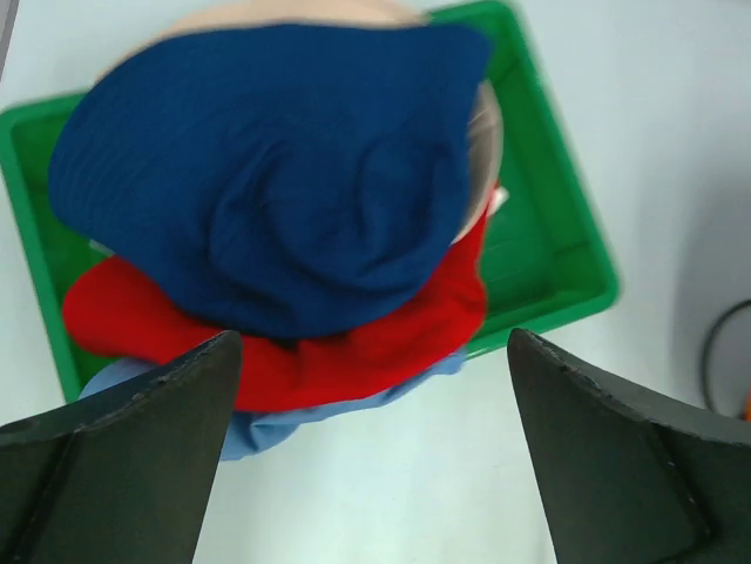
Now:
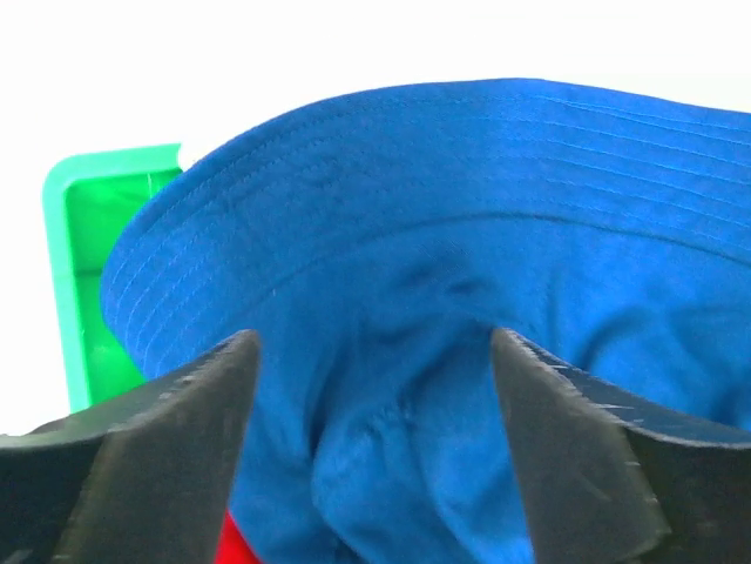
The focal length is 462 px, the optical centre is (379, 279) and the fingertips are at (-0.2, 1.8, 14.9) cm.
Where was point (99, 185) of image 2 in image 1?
[35, 123]
